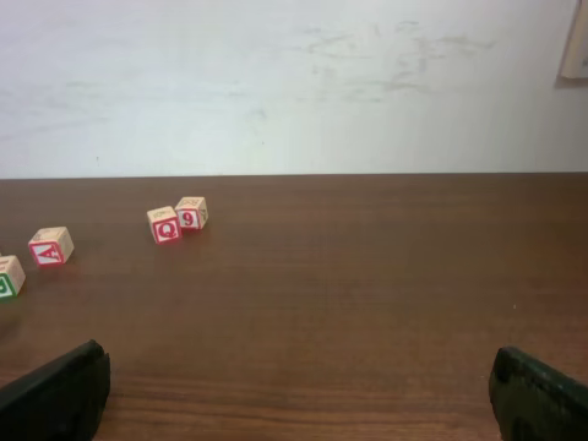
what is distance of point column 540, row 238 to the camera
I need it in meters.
0.447 m

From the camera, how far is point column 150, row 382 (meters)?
0.297 m

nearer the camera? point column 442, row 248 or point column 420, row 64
point column 442, row 248

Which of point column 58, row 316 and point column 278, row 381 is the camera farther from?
point column 58, row 316

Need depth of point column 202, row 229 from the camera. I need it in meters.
0.488 m

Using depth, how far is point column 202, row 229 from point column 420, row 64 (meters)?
0.367 m

